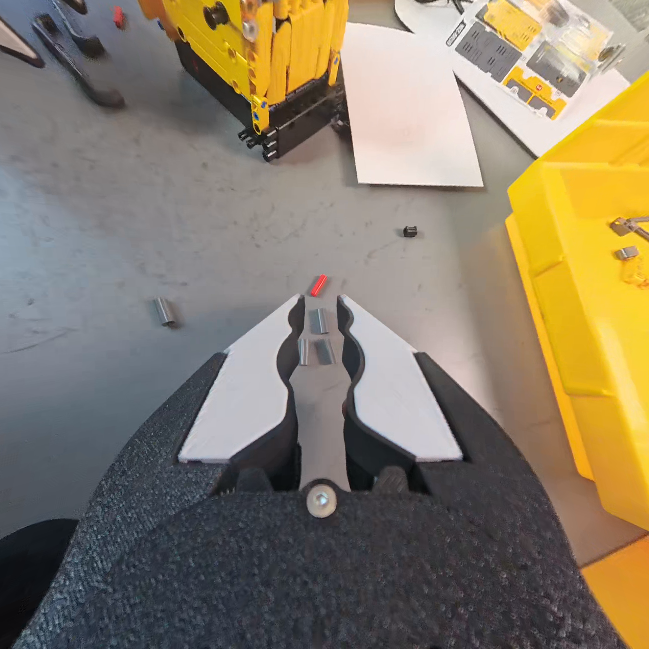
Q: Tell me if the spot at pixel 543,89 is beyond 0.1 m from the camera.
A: yes
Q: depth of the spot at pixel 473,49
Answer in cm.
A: 24.7 cm from the camera.
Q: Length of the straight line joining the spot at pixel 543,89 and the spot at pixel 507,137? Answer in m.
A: It's about 0.060 m.
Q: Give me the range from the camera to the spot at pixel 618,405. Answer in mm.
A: Its depth is about 136 mm.
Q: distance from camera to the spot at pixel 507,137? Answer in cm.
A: Roughly 24.0 cm from the viewpoint.
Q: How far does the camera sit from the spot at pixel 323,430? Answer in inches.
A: Somewhere near 6.4 in.
